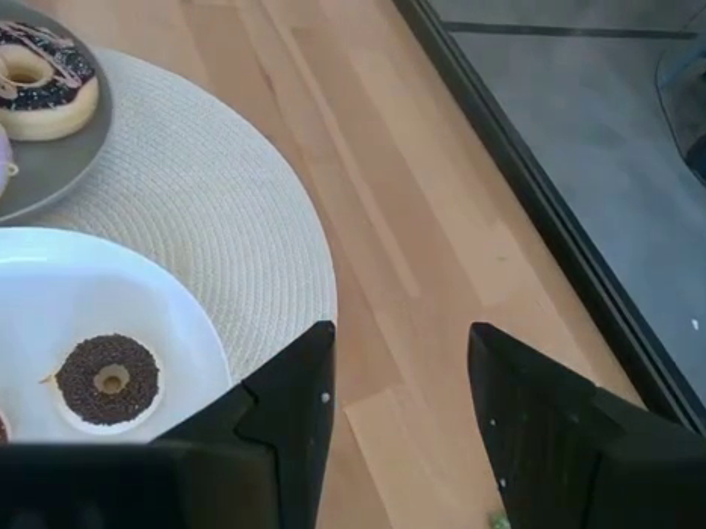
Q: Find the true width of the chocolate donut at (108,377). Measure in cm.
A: It's about 4.6 cm across.
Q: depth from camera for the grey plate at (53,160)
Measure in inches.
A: I'd say 11.7 in.
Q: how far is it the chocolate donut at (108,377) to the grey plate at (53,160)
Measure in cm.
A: My estimate is 14.6 cm.
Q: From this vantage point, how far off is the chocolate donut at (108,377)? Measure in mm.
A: Estimated at 240 mm.
